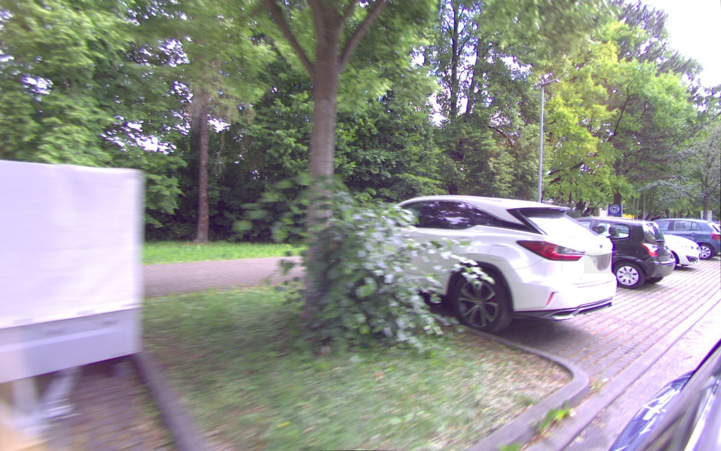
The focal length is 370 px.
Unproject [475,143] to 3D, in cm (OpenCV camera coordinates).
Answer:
(644, -403, 1997)

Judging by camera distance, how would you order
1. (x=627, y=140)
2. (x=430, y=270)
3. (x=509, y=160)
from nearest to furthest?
(x=430, y=270) → (x=509, y=160) → (x=627, y=140)

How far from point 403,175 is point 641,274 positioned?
8.92 meters

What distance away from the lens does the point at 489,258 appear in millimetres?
4460

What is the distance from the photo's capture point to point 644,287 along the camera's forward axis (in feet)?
25.8

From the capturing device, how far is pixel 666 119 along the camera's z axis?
20134 mm

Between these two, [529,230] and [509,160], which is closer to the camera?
[529,230]

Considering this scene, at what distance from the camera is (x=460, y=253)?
480 cm

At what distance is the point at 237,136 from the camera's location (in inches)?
591

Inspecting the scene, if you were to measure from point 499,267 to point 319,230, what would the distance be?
7.25ft

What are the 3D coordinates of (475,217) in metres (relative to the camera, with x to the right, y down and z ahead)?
(1.54, -0.04, 4.80)

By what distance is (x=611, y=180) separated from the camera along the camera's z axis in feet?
78.2

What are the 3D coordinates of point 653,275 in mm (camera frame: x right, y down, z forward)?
(6368, 1125, 7983)

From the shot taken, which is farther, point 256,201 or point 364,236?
point 364,236

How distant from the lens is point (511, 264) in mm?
4247

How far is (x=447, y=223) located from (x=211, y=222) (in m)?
13.6

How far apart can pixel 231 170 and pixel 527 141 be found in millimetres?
13938

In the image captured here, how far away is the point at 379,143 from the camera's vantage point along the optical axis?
15706 mm

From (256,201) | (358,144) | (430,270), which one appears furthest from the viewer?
(358,144)

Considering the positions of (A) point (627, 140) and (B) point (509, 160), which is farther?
(A) point (627, 140)

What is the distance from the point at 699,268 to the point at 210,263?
13887 millimetres

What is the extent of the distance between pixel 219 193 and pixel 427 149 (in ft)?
30.1

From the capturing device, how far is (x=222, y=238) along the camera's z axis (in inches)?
637
